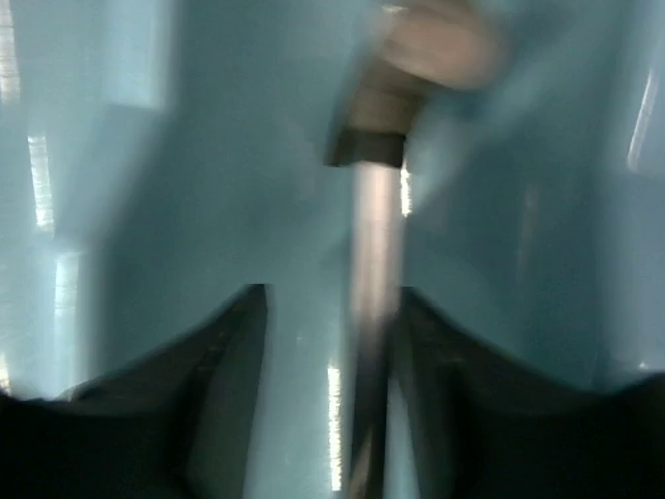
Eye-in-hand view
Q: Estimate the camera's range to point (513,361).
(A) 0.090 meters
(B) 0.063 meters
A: A
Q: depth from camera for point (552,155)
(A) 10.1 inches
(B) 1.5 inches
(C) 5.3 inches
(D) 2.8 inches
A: C
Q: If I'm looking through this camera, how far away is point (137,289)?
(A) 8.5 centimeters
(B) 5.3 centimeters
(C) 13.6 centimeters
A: C
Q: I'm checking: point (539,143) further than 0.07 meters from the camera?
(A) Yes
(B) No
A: A
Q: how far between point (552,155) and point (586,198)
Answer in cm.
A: 2.0 centimeters
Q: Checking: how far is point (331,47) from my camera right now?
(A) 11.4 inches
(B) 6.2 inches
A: B
